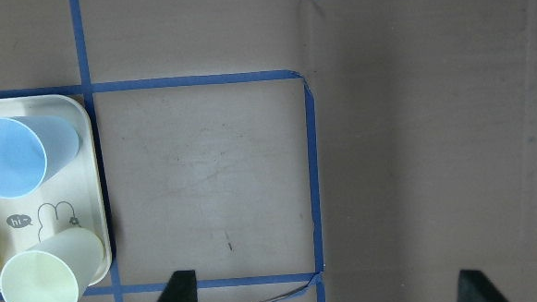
### What's the approach-axis offset to the off-white plastic cup near (46, 279) from the fingertips?
A) 29 centimeters B) 16 centimeters
A

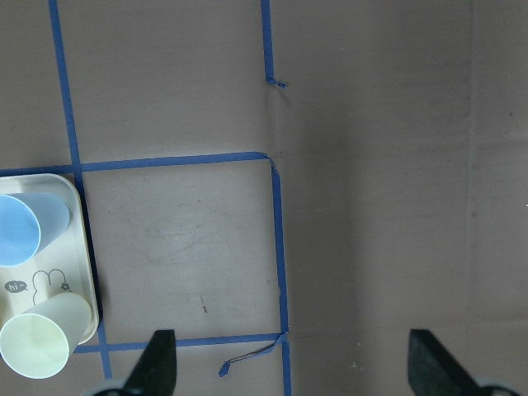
### What's the approach-axis offset to the off-white plastic cup near (41, 337) from the fingertips?
A) 30 centimeters B) 55 centimeters
A

